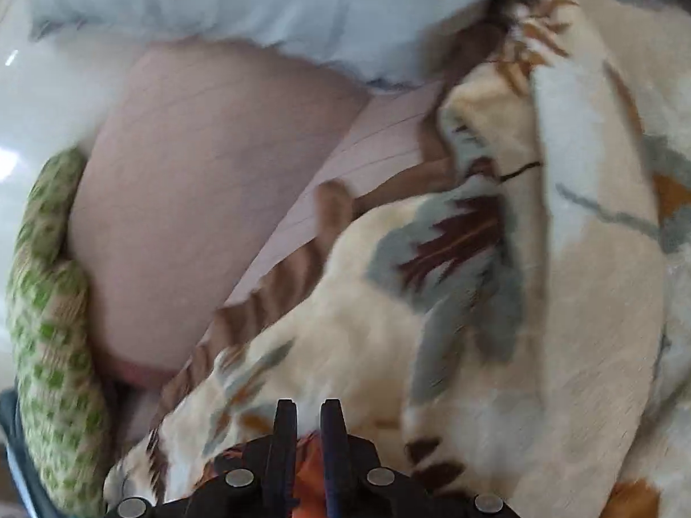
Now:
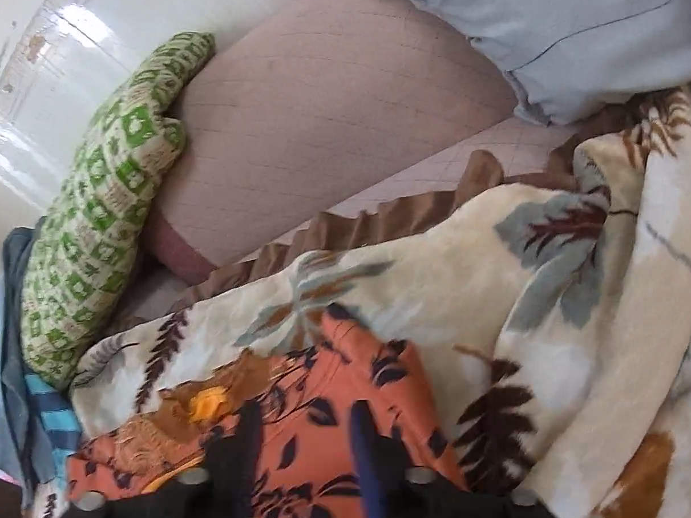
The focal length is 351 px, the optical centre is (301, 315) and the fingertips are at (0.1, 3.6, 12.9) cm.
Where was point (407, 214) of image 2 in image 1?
[290, 279]
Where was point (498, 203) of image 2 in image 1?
[356, 249]
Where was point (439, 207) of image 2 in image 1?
[315, 260]
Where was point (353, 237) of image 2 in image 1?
[252, 322]
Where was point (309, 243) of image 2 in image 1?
[219, 342]
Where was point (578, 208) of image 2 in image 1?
[450, 216]
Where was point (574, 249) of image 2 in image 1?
[459, 280]
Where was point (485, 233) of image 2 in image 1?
[361, 283]
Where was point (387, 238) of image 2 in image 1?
[282, 312]
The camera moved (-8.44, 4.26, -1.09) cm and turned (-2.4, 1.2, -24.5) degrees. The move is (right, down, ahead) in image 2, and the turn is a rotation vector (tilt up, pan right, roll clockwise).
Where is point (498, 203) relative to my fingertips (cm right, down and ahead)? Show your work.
Match in image 1: (356, 249)
Lens distortion: too large to triangulate
Estimated depth ≈ 19.4 cm
Right of the camera ≈ 12.8 cm
Down from the camera ≈ -7.3 cm
Offset = (right, down, depth) - fingertips = (12.8, -7.3, 19.4) - (0.1, 3.6, 12.9) = (12.7, -10.9, 6.5) cm
Between the fingers? no
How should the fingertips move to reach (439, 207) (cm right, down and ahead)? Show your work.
Match in image 1: (315, 260)
Lens distortion: too large to triangulate
Estimated depth ≈ 24.3 cm
Right of the camera ≈ 10.5 cm
Down from the camera ≈ -8.2 cm
Offset = (right, down, depth) - fingertips = (10.5, -8.2, 24.3) - (0.1, 3.6, 12.9) = (10.4, -11.8, 11.4) cm
Between the fingers? no
